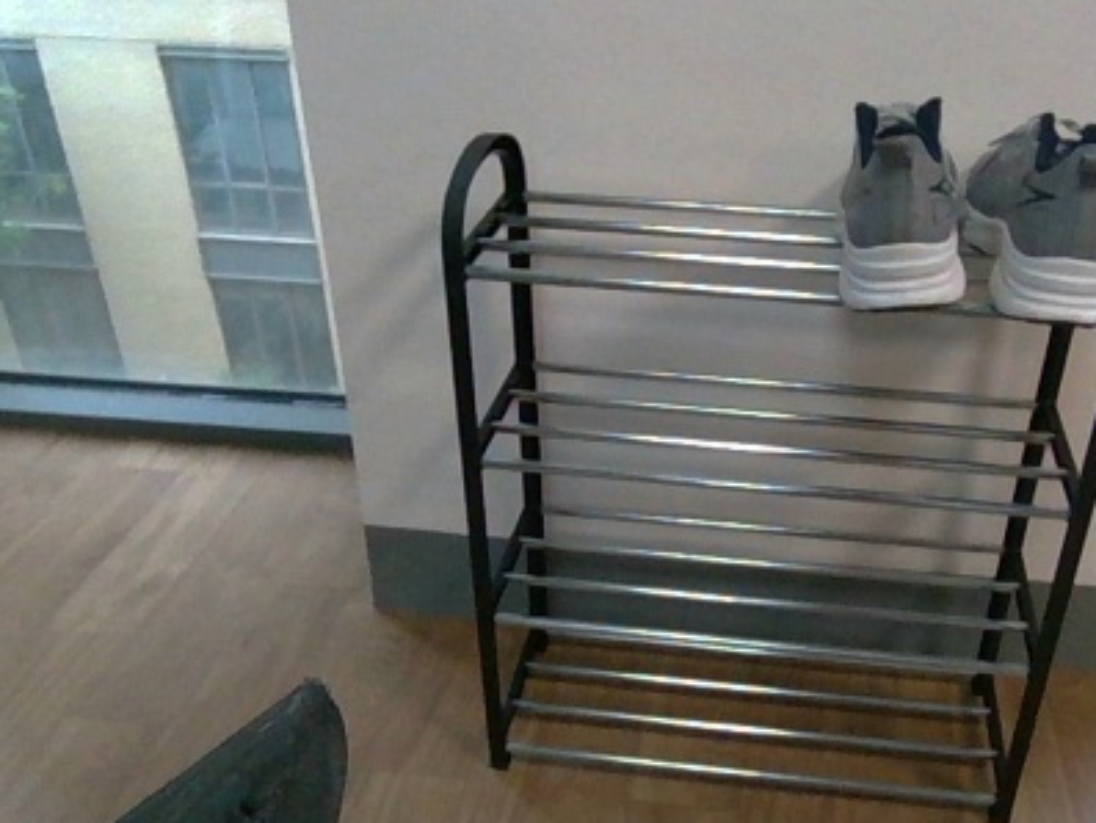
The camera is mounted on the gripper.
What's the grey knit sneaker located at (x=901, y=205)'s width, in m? Roughly 0.076 m.
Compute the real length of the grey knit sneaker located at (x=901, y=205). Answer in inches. Roughly 5.0 in.
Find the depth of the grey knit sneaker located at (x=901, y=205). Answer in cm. Roughly 69.6 cm.
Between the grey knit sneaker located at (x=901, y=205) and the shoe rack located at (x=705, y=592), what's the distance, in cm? Roughly 51.6 cm.
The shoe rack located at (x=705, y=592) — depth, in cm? Roughly 111.2 cm.
